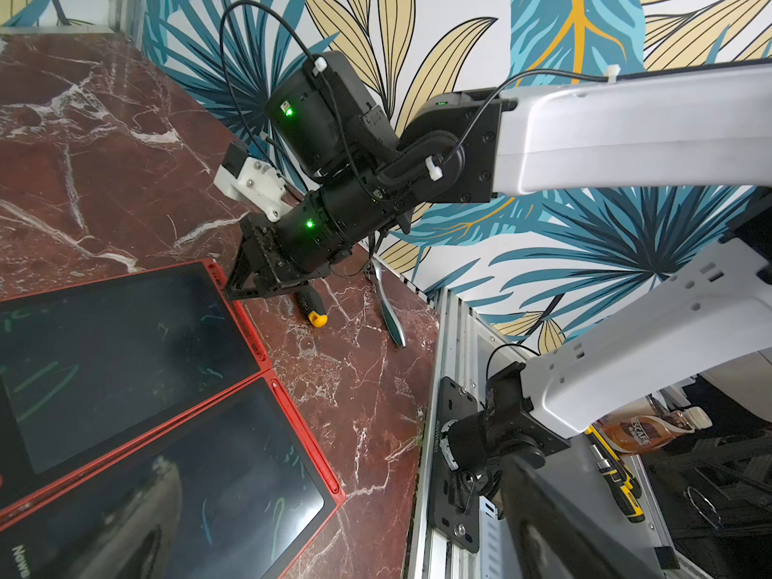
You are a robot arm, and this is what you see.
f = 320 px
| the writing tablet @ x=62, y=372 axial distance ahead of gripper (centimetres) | 13.7 |
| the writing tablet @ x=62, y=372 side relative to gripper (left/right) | left |
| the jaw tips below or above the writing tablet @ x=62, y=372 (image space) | below |
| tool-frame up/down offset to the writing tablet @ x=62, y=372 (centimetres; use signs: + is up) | -8.3 |
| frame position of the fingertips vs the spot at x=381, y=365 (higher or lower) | lower |
